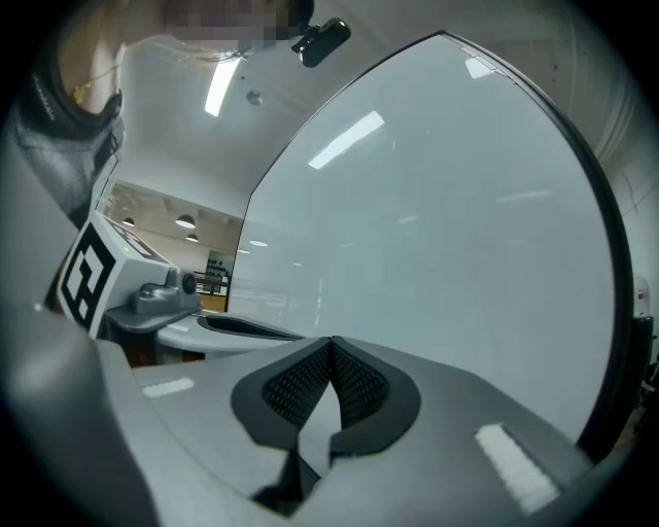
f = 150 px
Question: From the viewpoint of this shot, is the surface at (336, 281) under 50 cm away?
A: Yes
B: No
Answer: A

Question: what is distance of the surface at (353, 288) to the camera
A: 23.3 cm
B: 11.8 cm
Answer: A

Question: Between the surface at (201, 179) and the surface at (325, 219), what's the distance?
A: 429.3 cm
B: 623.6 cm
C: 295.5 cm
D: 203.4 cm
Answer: C

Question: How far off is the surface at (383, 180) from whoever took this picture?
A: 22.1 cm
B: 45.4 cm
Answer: A

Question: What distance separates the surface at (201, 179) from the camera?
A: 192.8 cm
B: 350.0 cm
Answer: A

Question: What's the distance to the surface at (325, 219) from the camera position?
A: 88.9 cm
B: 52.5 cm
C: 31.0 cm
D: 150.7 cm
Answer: C

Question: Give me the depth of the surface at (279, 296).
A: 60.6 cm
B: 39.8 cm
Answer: B

